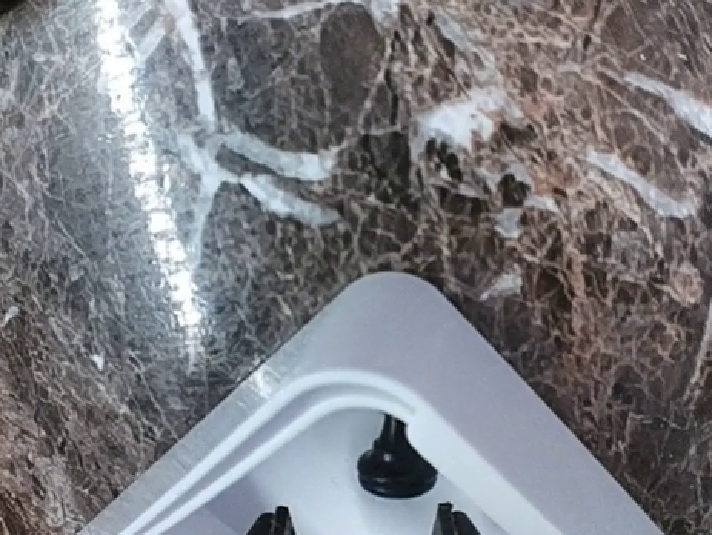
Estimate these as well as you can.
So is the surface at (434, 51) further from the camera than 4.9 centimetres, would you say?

yes

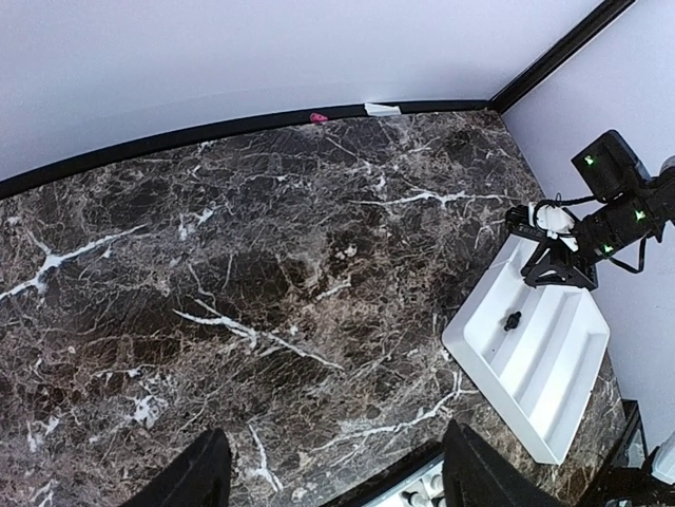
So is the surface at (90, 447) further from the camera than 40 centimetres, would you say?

no

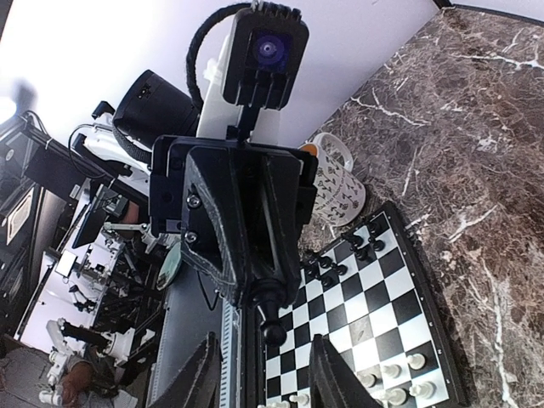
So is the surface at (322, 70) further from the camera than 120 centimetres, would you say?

no

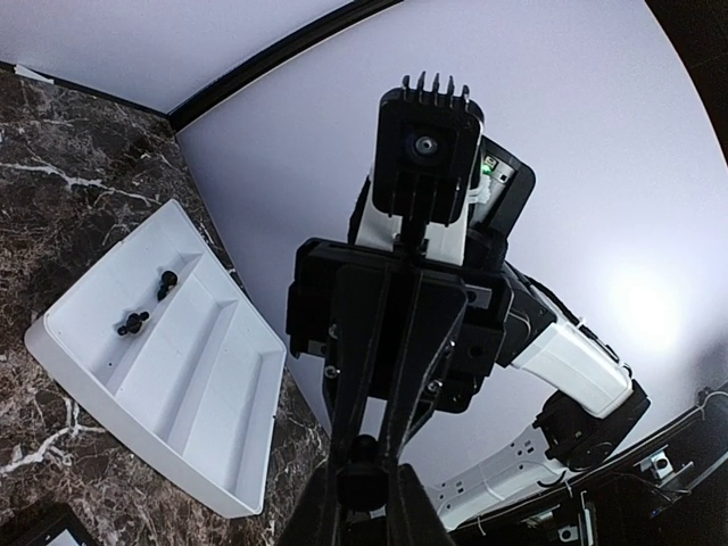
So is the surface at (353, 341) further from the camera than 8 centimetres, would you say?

yes

